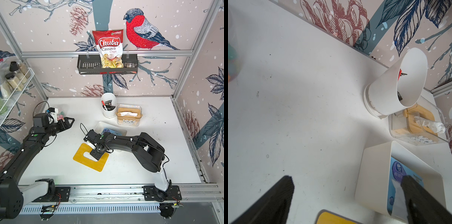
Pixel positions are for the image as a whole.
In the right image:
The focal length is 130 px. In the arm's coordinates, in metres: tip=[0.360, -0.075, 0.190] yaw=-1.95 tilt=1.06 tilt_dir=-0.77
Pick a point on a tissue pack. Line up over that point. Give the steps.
Tissue pack: at (396, 170)
Where the gripper would land: (291, 179)
Error right in the image ≈ 0.213 m
Error up in the image ≈ 0.015 m
Image right, in the arm's axes = (cos(yaw), sin(yaw)) = (cos(-1.95), sin(-1.95)) = (-0.370, -0.929)
Image up, in the arm's axes = (-sin(yaw), cos(yaw)) = (0.929, -0.370)
Move = error right × image right + error up × image up = 0.213 × (-0.370, -0.929) + 0.015 × (0.929, -0.370) = (-0.065, -0.203) m
Target = tip + move = (0.360, -0.075) + (-0.065, -0.203) = (0.295, -0.278) m
Length of the move = √((-0.065)² + (-0.203)²) = 0.213 m
Lined up before moving (within 0.02 m)? 0.213 ≥ 0.02, so no
